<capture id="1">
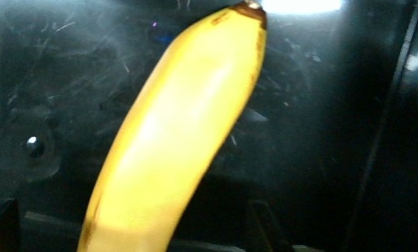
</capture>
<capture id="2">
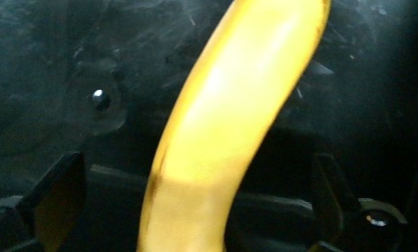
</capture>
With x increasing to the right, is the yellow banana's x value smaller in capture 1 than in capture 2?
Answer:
yes
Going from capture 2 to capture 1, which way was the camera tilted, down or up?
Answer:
up
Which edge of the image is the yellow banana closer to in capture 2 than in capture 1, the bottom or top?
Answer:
top
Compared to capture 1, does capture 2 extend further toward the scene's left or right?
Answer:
left
